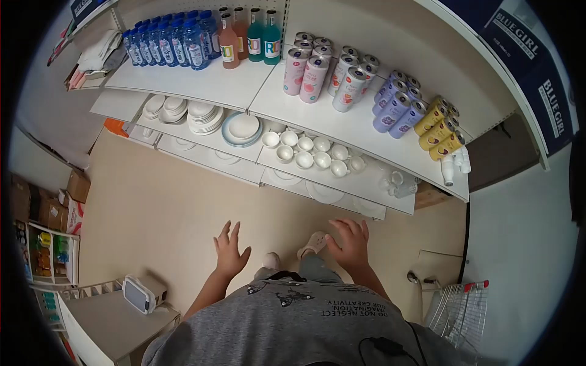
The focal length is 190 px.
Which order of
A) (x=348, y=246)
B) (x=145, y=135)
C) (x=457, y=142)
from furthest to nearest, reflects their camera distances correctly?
(x=145, y=135) > (x=457, y=142) > (x=348, y=246)

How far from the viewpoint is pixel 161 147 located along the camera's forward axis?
3.707 ft

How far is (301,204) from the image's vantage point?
125.5 centimetres

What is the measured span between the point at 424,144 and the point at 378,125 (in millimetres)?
193

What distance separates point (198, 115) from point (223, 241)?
62.8 centimetres

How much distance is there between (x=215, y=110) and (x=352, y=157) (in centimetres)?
71.4

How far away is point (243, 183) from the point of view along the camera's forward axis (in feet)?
3.966

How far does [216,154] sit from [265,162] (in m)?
0.421

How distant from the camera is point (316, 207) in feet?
4.109

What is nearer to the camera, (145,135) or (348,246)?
(348,246)

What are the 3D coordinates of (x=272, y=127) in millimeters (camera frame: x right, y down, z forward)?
(-125, -253, 894)

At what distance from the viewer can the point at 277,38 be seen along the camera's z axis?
46.9cm

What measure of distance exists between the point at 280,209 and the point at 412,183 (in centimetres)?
83.6

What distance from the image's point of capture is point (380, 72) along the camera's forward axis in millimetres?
519

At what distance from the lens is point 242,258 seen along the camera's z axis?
429 millimetres

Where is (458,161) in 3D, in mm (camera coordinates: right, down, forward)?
(653, -73, 553)

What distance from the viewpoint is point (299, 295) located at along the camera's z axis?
0.707 feet

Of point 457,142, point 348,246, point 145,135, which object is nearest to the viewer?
point 348,246

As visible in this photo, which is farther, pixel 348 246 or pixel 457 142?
pixel 457 142

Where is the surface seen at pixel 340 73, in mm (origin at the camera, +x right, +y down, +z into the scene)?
(123, -302, 467)

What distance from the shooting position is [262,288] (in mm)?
224

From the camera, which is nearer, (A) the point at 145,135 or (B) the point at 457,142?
(B) the point at 457,142

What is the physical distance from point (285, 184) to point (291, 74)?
812mm
